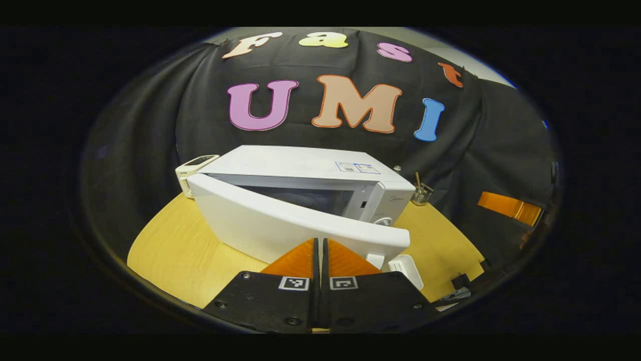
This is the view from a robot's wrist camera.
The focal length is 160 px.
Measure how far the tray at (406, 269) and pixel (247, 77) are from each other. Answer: 0.914 m
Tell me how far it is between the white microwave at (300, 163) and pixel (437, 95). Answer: 0.728 m
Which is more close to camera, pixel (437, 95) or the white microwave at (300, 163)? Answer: the white microwave at (300, 163)
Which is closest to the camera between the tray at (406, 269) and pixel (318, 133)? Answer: the tray at (406, 269)
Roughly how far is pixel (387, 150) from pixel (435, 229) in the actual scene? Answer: 0.417 m
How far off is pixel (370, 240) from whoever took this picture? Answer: 0.138 m
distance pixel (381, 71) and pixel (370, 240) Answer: 0.687 m
